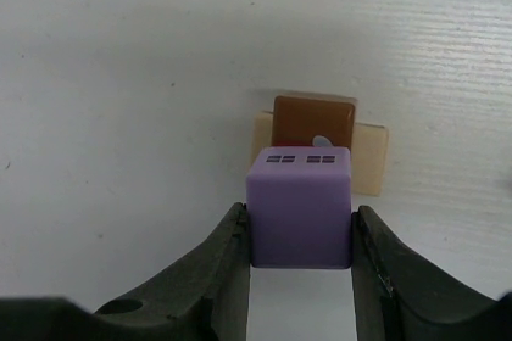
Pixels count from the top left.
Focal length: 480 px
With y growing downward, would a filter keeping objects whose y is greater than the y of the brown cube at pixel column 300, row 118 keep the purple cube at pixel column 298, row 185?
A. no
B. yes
B
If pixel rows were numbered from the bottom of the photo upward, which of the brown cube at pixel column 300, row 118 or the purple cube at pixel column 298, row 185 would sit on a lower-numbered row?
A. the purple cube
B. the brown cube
A
